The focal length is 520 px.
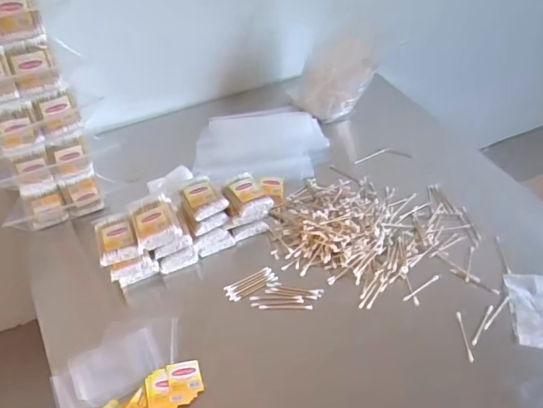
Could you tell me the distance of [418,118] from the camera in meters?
1.590

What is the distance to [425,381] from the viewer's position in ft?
2.319

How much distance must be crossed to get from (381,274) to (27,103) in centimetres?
53.2

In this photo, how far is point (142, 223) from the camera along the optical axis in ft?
2.318

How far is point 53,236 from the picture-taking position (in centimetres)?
82.2

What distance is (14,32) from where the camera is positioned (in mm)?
614

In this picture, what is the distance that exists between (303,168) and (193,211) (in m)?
0.222

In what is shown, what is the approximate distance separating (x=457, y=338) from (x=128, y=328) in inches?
17.31

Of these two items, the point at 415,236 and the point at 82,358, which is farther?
the point at 415,236

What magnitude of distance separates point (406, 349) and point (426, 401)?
73mm

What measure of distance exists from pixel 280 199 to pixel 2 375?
0.757 m

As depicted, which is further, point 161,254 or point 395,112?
point 395,112

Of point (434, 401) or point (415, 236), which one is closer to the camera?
point (434, 401)

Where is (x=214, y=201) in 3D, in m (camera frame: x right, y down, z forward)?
(-0.084, -0.003, 0.757)

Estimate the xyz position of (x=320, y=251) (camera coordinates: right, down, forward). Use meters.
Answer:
(0.071, 0.069, 0.756)

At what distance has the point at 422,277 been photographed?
0.739 metres

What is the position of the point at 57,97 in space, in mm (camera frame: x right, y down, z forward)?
(-287, -143, 695)

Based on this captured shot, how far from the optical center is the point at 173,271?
743 millimetres

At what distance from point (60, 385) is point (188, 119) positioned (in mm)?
551

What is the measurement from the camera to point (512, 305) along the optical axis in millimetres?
703

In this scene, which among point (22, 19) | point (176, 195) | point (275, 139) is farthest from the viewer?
point (275, 139)

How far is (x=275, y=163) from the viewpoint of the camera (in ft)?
2.931

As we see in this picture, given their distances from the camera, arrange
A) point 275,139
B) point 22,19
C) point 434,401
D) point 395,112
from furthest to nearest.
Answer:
point 395,112 → point 275,139 → point 434,401 → point 22,19
